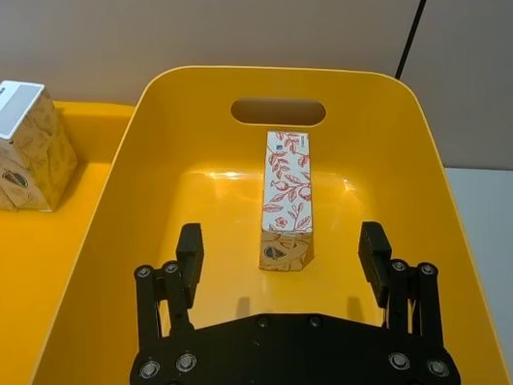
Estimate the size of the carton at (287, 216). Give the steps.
Physical span ≈ 11.5 cm
Opposite edges: (285, 271), (291, 131)
Span in pixels = √((291 − 285)² + (271 − 131)²) = 140 px
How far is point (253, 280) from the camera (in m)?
0.308
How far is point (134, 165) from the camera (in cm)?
26.4
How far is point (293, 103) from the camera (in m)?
0.329
